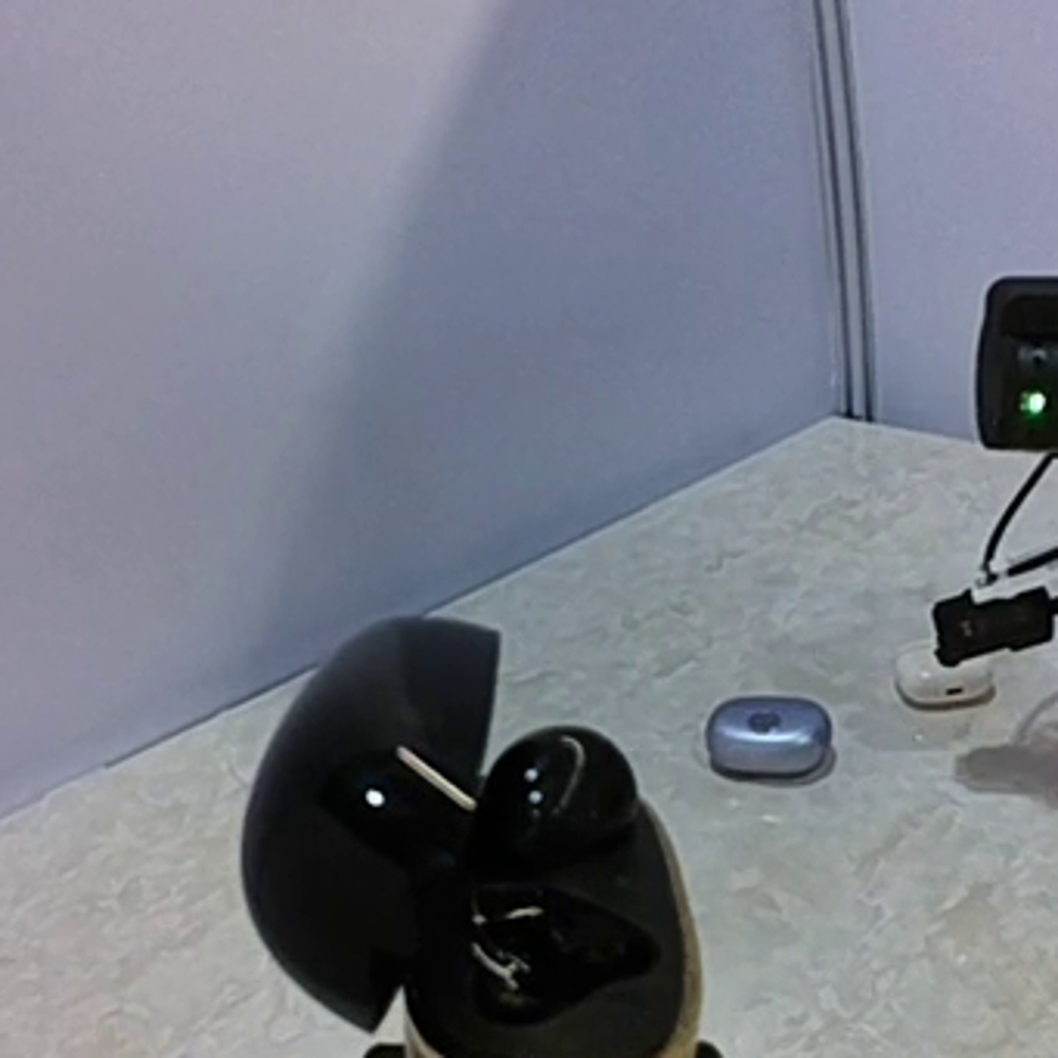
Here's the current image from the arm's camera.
**From the image, estimate how long the grey case really is.
A. 0.11 meters
B. 0.06 meters**
B. 0.06 meters

**What's the grey case's width?
A. 0.04 meters
B. 0.07 meters**
A. 0.04 meters

**Is the tiny black earbud located at (556, 802) or is the grey case the farther one from the camera?
A. the grey case
B. the tiny black earbud**
A. the grey case

